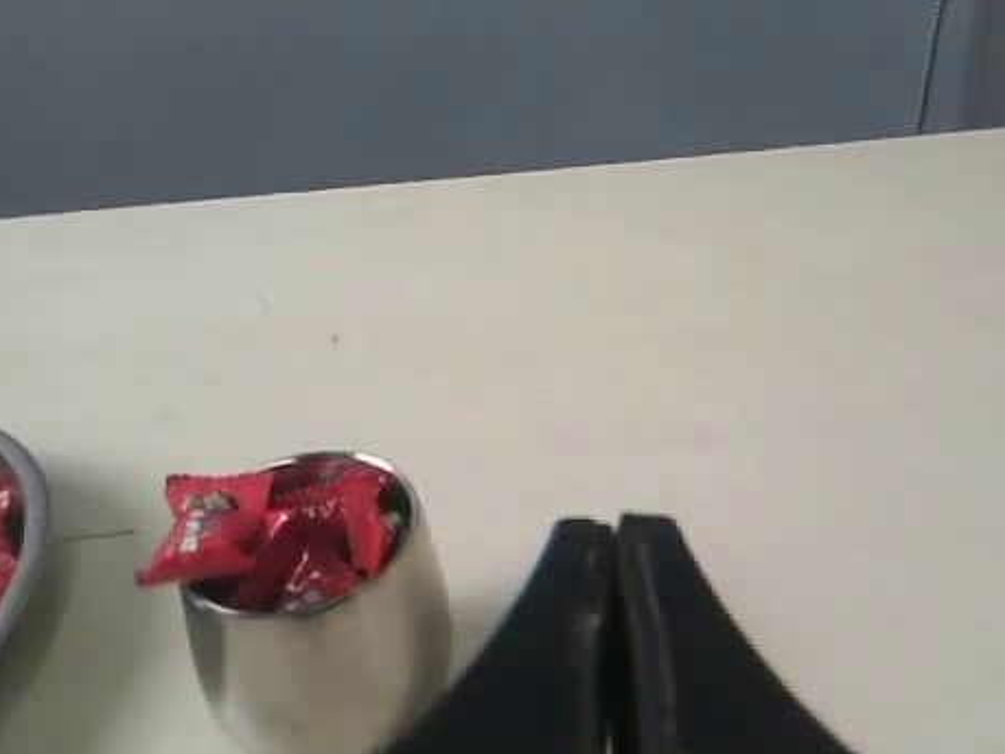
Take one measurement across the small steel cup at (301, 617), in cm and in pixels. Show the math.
True size ≈ 6.9 cm
Endpoints: (192, 640), (444, 587)
Apparent size = √((444 − 192)² + (640 − 587)²) = 258 px
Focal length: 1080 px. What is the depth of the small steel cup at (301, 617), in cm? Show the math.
Distance from the camera = focal length × true size ÷ apparent size = 1080 × 6.9 ÷ 258 = 28.9 cm
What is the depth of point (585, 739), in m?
0.074
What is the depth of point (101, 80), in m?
0.824
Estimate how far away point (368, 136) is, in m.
0.894
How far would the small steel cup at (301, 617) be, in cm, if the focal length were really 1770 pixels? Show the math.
Distance from the camera = focal length × true size ÷ apparent size = 1770 × 6.9 ÷ 258 = 47.3 cm
